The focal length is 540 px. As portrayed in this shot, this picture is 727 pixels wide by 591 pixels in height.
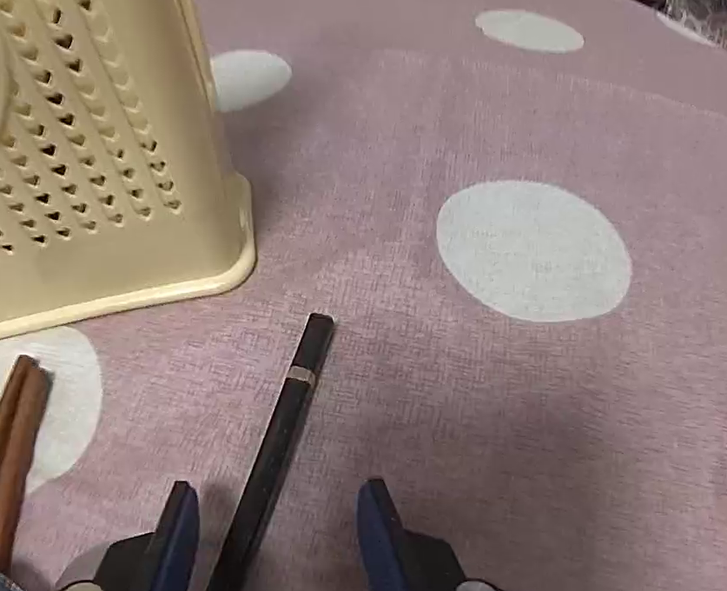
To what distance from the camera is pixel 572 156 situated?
0.213 m

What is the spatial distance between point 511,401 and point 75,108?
137 millimetres

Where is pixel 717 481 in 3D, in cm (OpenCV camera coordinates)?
(10.5, 4.8, 12.3)

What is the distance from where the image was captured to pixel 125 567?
7.9cm

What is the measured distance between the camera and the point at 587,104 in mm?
242

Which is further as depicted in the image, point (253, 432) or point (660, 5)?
point (660, 5)

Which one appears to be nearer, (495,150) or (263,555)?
(263,555)

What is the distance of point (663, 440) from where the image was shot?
132mm

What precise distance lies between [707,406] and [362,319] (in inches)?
4.46

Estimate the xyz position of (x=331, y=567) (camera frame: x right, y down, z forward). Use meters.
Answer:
(-0.006, 0.064, 0.115)

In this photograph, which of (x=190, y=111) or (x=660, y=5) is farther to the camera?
(x=660, y=5)

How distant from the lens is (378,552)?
0.094m

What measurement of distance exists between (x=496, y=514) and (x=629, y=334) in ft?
0.244

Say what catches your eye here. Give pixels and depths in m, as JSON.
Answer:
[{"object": "round table", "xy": [537, 407], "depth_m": 0.141}, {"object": "black chopstick", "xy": [267, 494], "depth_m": 0.125}]

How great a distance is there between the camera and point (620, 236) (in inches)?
7.18

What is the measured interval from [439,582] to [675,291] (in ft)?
0.457

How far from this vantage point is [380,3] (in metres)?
0.333

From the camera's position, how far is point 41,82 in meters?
0.103
